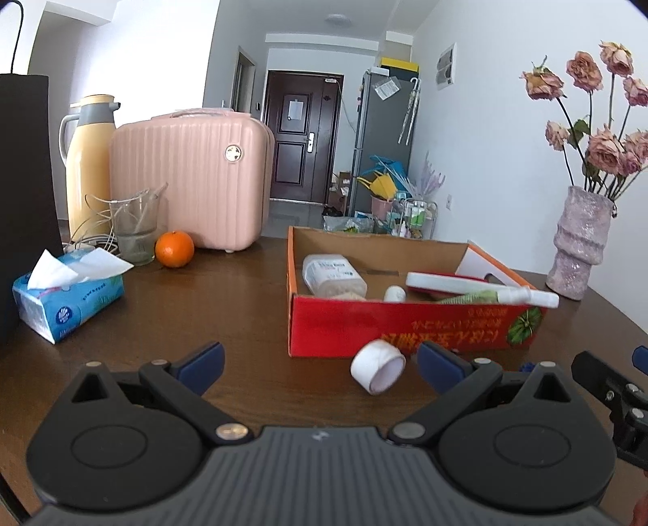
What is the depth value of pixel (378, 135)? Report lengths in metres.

Depth: 2.852 m.

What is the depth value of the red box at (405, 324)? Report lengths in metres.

Depth: 0.291 m.

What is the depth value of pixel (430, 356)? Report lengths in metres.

Depth: 0.119 m.

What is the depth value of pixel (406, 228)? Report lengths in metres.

Depth: 2.081 m.

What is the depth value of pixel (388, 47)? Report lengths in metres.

Depth: 2.964 m.

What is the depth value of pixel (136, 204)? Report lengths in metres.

Depth: 0.434 m.

